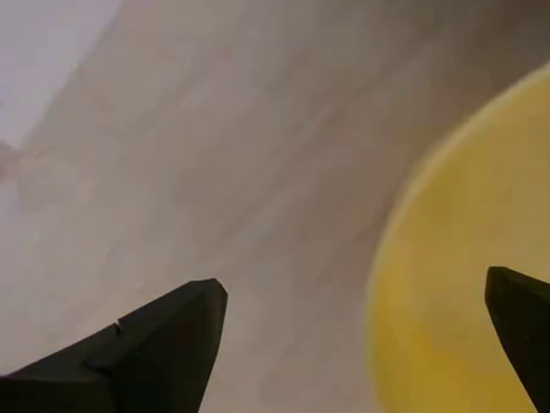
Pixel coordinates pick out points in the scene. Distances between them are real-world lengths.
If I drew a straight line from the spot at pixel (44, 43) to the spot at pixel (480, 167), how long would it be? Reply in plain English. The distance is about 13.5 centimeters.
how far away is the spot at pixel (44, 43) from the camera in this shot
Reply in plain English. Around 12.1 centimeters.
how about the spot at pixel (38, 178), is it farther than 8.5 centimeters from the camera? Yes
